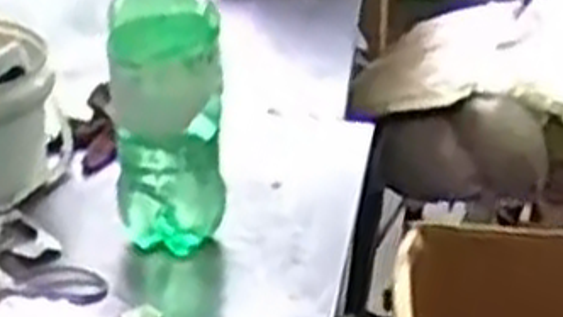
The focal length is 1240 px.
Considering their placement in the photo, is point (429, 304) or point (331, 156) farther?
point (331, 156)

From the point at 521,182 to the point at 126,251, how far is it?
89.9 cm

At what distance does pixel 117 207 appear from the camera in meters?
1.258

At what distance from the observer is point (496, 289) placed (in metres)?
1.217

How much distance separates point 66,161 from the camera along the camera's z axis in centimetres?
145.2

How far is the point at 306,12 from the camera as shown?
84.94 inches

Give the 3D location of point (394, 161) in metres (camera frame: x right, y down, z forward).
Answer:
(0.174, 0.005, 1.923)

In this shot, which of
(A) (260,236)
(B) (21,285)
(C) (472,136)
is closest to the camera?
(B) (21,285)

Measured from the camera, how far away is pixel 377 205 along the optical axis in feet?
6.512

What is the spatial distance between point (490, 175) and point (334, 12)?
499 mm

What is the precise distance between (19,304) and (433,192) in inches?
38.17

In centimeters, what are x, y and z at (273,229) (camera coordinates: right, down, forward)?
(-0.8, 7.4, 129.5)

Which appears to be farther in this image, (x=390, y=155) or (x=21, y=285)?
(x=390, y=155)

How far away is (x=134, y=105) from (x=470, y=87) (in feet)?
2.923

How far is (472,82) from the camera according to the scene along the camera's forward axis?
1928 millimetres

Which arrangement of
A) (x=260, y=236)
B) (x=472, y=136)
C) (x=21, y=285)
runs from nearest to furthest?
(x=21, y=285) < (x=260, y=236) < (x=472, y=136)

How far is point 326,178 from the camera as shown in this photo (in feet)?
4.468

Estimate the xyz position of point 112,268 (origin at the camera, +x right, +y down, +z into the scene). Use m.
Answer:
(-0.163, 0.107, 1.201)

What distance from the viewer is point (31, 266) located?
3.942ft

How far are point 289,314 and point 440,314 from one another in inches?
6.82

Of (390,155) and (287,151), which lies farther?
(390,155)

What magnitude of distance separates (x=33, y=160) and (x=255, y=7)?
2.724 feet

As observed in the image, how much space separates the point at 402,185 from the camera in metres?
1.963
